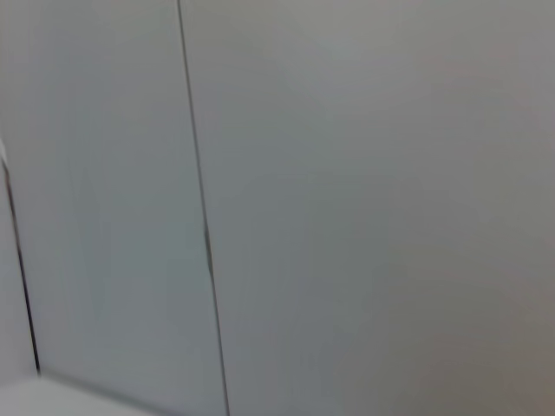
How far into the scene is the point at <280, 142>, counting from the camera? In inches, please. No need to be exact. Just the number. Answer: 18
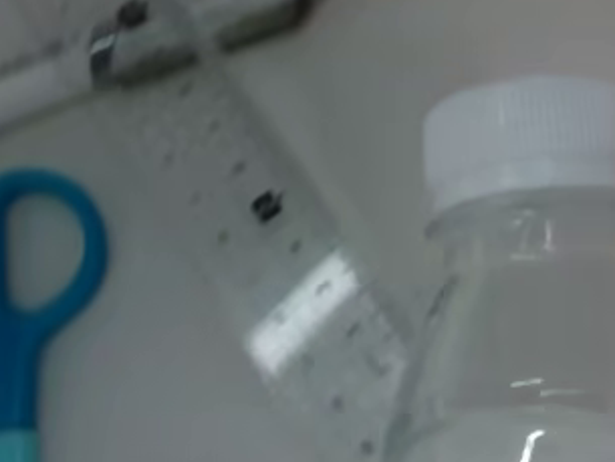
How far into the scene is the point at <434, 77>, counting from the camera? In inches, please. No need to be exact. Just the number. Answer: 10
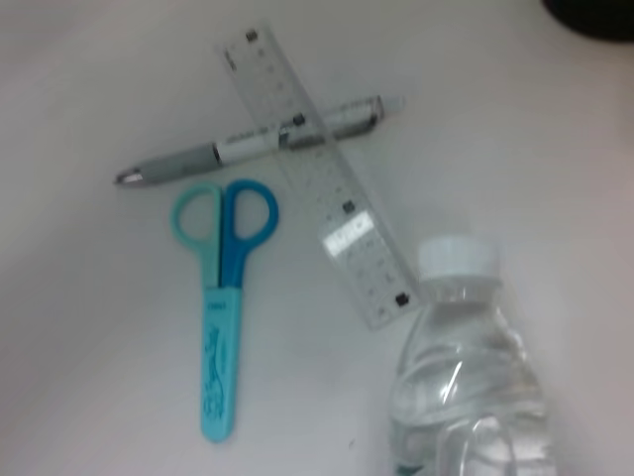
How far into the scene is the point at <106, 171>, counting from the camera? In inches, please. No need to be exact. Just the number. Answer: 12
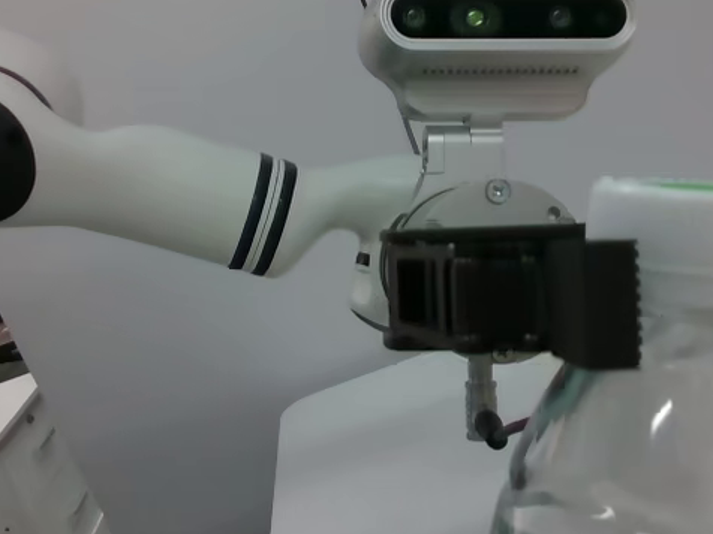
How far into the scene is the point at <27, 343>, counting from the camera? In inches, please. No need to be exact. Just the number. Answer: 33
